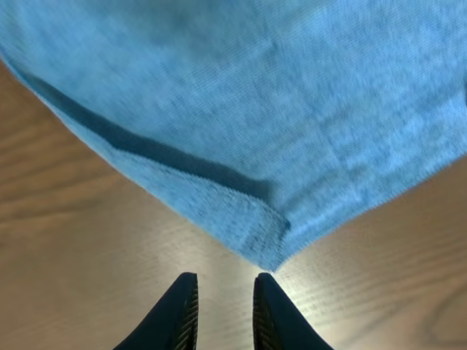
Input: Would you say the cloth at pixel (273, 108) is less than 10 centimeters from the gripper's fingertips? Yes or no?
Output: no
